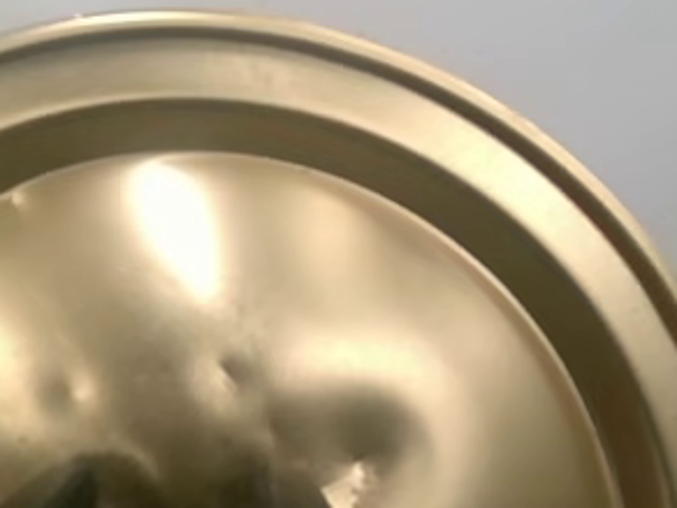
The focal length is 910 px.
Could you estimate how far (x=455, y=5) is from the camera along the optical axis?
474 millimetres

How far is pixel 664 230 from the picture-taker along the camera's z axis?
0.505m

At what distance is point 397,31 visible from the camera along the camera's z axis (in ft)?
1.538

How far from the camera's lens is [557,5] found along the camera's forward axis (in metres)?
0.485

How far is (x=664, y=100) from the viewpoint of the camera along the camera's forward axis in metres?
0.501

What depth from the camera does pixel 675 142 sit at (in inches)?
19.85

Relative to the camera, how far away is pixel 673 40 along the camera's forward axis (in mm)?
500
